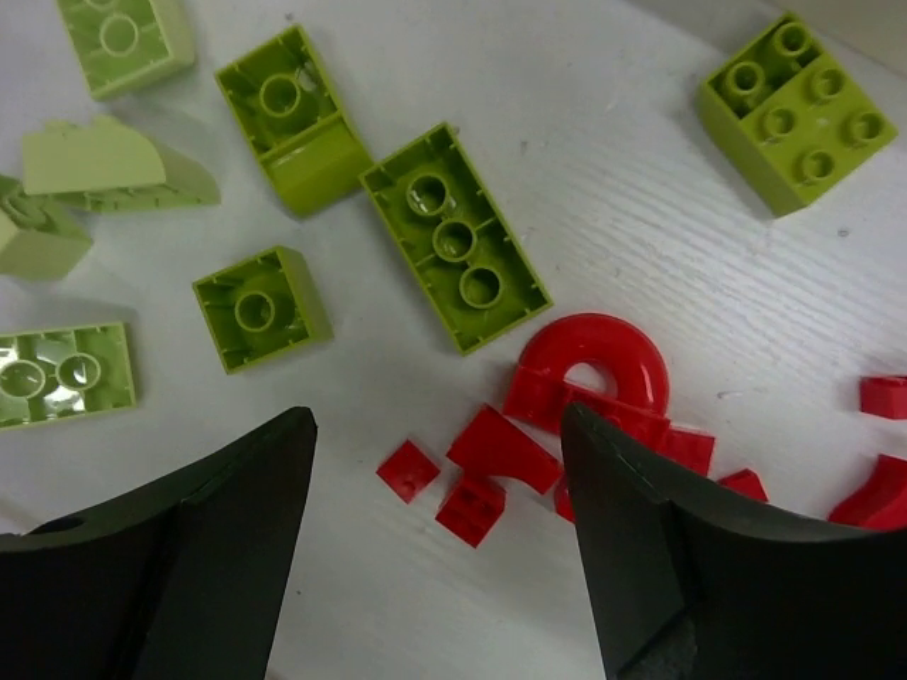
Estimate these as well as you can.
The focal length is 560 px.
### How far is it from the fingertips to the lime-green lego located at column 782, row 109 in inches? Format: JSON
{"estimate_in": 5.1}

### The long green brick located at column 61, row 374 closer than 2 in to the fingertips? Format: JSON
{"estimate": false}

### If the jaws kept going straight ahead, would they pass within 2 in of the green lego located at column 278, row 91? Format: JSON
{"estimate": false}

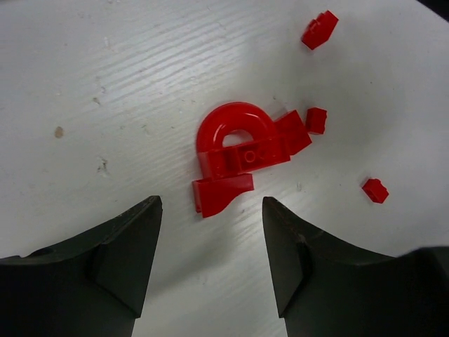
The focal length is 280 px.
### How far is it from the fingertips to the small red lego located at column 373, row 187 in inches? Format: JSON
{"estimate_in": 4.7}

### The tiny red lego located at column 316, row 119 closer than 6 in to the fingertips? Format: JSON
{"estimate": true}

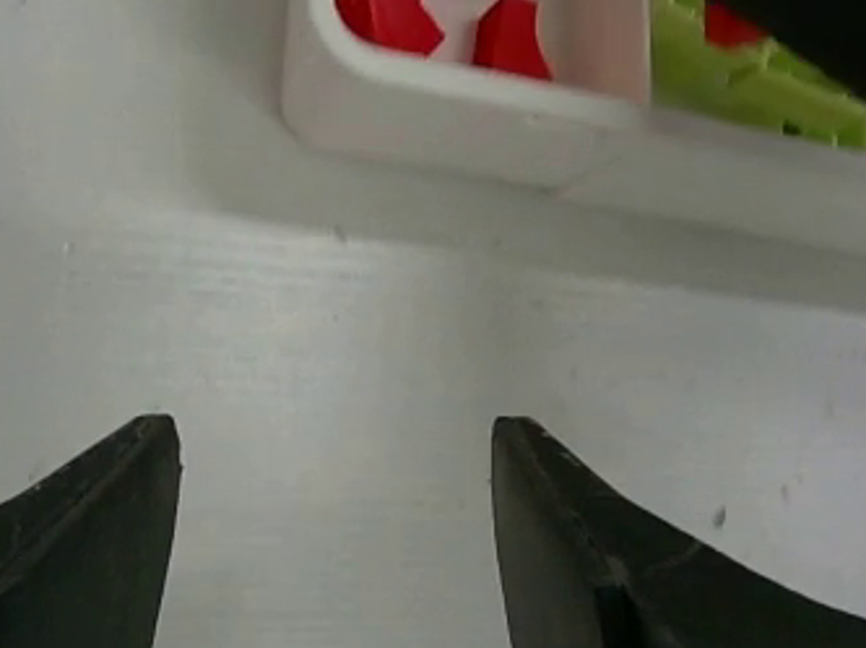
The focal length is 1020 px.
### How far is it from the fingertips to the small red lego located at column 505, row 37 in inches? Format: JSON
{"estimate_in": 5.8}

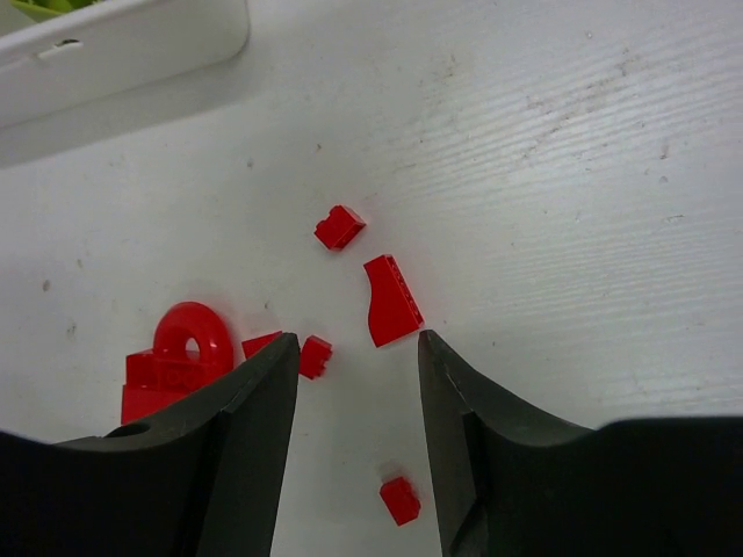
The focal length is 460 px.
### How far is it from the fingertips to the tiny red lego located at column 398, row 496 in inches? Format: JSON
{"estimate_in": 3.3}

